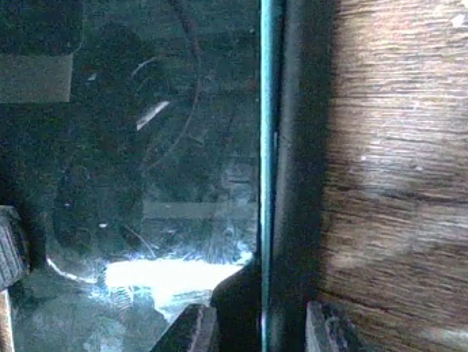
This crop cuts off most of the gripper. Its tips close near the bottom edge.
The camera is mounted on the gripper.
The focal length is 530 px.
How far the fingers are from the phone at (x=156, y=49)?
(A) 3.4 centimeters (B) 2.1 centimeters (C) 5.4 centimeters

(C) 5.4 centimeters

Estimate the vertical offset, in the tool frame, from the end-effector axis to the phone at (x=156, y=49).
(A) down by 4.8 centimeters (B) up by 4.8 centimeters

(B) up by 4.8 centimeters

